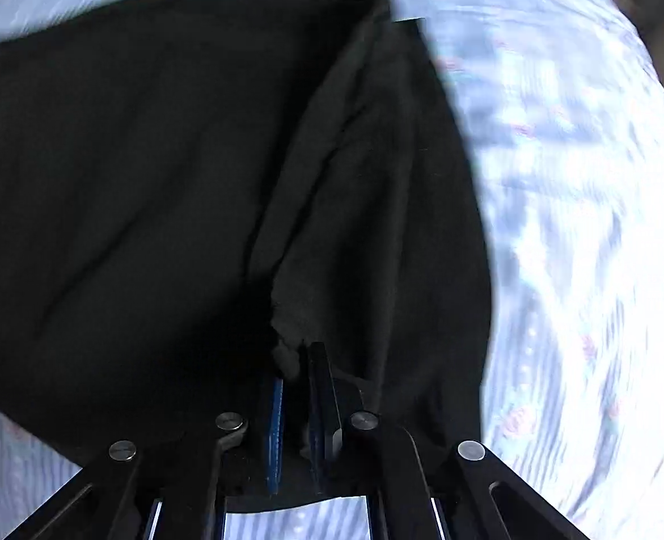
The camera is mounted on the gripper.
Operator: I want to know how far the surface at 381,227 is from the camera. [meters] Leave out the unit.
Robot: 0.153
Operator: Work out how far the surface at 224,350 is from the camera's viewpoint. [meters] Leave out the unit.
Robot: 0.135
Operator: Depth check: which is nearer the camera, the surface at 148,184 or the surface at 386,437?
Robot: surface at 386,437
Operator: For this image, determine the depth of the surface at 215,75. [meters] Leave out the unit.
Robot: 0.160
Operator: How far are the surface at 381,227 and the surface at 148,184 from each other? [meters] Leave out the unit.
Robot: 0.109
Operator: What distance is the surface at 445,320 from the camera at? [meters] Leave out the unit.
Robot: 0.152
